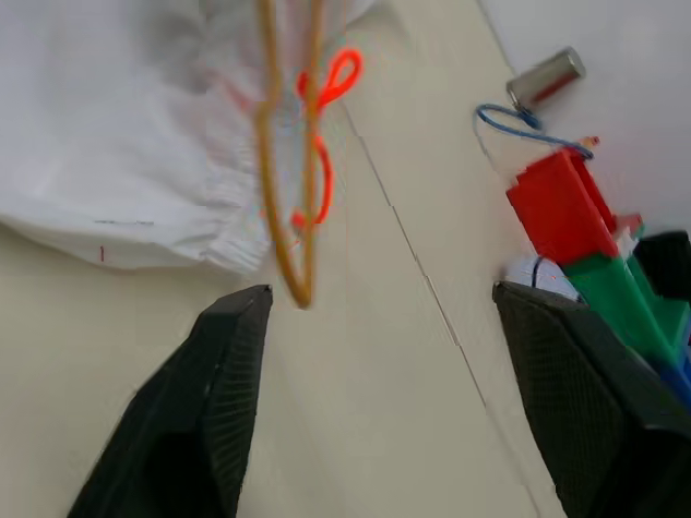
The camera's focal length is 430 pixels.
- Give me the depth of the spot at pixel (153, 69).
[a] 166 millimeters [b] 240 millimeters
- b
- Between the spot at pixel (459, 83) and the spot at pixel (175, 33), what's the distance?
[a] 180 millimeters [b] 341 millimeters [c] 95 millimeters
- b
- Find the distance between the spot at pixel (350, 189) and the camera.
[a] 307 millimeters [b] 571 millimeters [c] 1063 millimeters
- a
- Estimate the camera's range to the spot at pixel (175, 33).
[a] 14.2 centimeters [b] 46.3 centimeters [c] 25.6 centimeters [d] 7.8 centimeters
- c
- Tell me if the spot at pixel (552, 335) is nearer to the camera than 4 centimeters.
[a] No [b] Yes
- a
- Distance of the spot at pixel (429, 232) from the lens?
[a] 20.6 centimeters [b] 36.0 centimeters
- b
